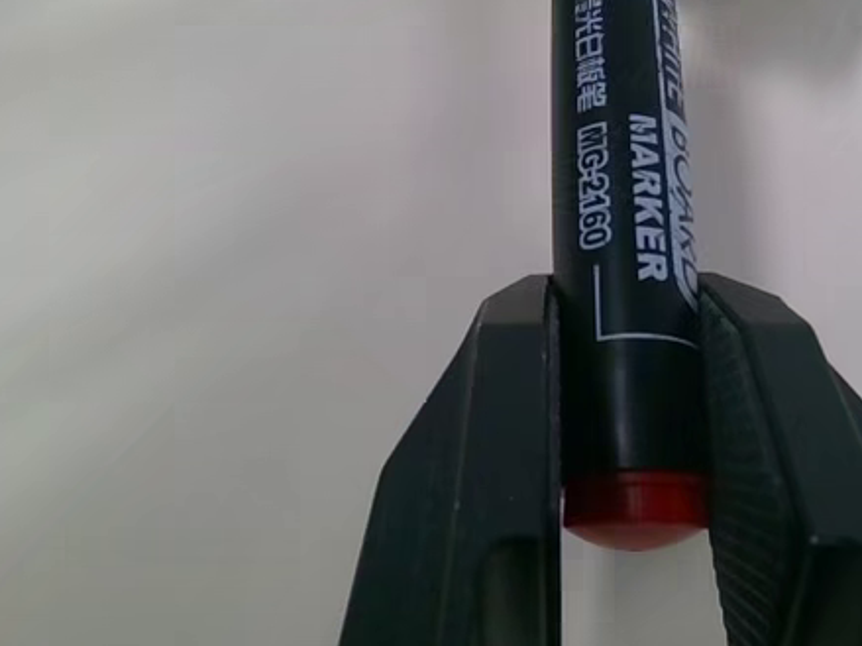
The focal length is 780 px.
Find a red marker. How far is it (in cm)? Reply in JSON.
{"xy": [625, 148], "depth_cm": 9.3}
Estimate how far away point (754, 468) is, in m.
0.066
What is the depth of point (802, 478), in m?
0.061
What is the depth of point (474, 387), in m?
0.070
